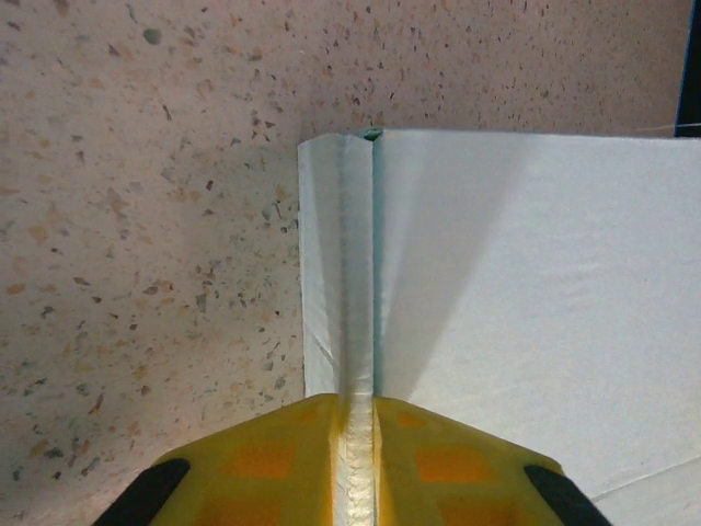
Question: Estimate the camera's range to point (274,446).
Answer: Point (274,446) sits about 0.07m away.

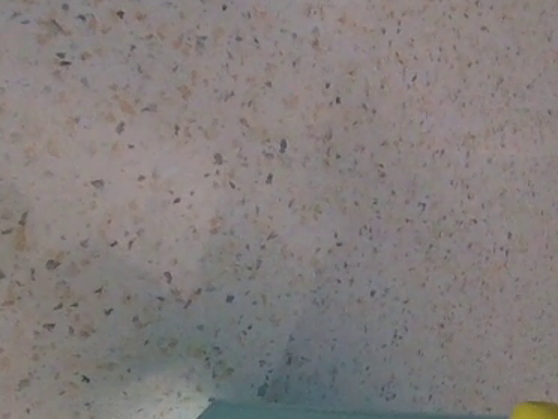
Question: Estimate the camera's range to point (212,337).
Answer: Point (212,337) sits about 0.18m away.

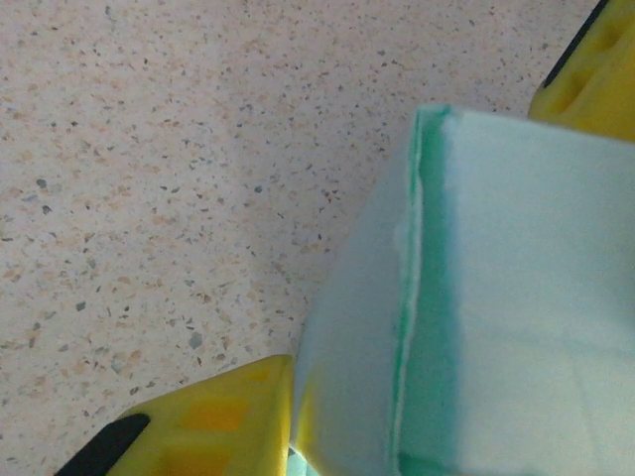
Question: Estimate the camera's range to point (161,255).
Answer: Point (161,255) sits about 0.14m away.

